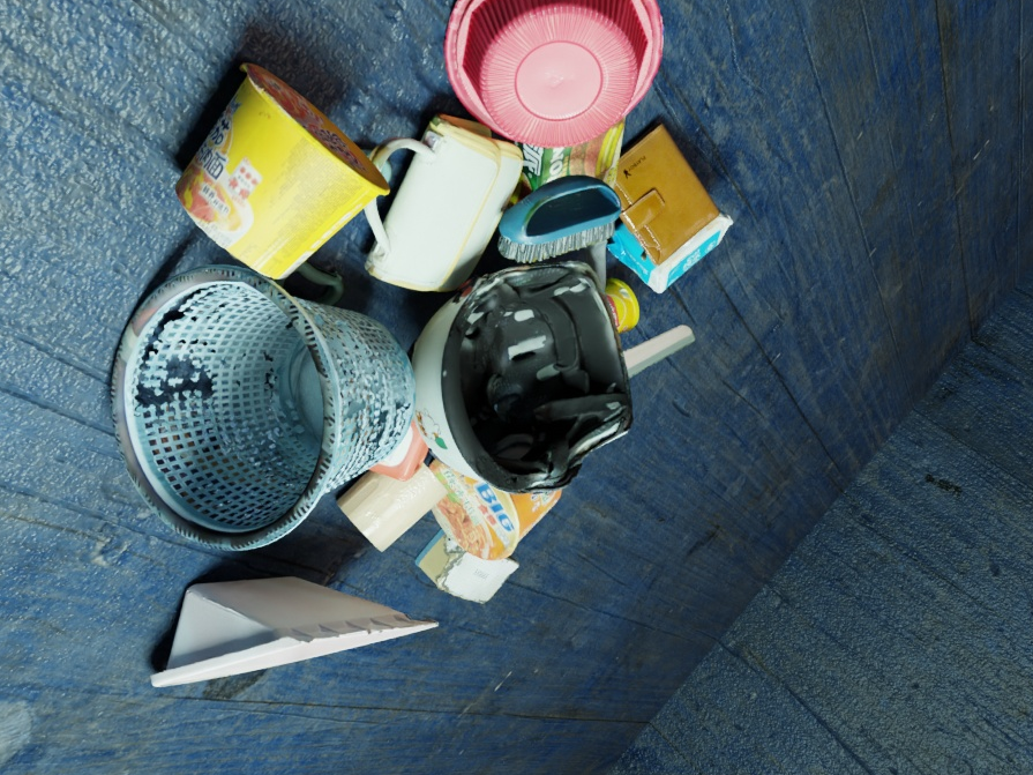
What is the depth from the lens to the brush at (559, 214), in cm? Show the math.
Edge pixels: (497, 241), (620, 203)
True size parallel to the image plane ≈ 12.6 cm
Size in pixels = √((620 − 497)² + (241 − 203)²) = 129 px
Focal length ≈ 1060 px
Distance = focal length × true size / size in pixels = 1060 × 12.6 / 129 = 103.5 cm
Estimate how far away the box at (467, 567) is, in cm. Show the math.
Edge pixels: (420, 554), (501, 586)
True size parallel to the image plane ≈ 12.4 cm
Size in pixels = √((501 − 420)² + (586 − 554)²) = 87 px
Distance = focal length × true size / size in pixels = 1060 × 12.4 / 87 = 151.1 cm
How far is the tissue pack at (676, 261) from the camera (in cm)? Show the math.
Edge pixels: (607, 245), (717, 245)
True size parallel to the image plane ≈ 13.4 cm
Size in pixels = 717 − 607 = 110 px
Distance = focal length × true size / size in pixels = 1060 × 13.4 / 110 = 129.1 cm
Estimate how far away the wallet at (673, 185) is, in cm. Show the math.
Edge pixels: (623, 152), (690, 239)
True size parallel to the image plane ≈ 12.5 cm
Size in pixels = √((690 − 623)² + (239 − 152)²) = 110 px
Distance = focal length × true size / size in pixels = 1060 × 12.5 / 110 = 120.5 cm
